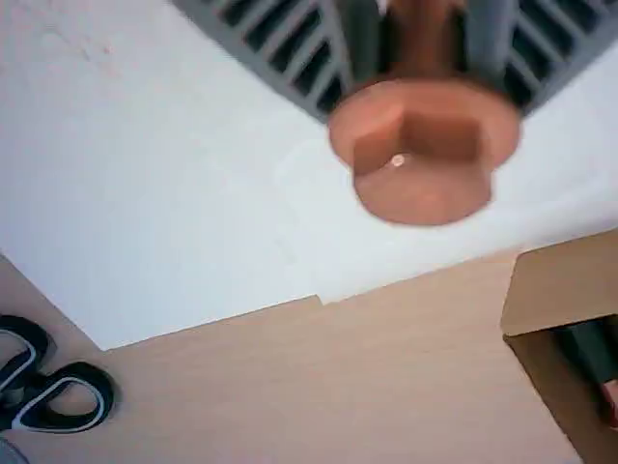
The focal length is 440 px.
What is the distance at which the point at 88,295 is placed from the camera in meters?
0.241

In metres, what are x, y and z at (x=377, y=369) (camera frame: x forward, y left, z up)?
(0.251, -0.045, -0.082)

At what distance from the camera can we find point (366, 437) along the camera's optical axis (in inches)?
10.46

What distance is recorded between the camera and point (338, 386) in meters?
0.255

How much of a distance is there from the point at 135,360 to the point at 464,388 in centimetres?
18.7

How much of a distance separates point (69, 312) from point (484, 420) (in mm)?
247

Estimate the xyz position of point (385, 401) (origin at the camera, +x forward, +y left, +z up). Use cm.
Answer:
(25.9, -5.1, -10.3)

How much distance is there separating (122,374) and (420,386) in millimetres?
168

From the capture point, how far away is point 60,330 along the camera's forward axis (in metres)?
0.243

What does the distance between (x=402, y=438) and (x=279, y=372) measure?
0.088 meters

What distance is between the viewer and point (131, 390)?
24.2cm

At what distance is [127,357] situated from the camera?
0.800 feet

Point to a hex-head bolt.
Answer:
(422,156)

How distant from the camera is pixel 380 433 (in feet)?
0.870

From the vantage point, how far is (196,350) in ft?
0.804
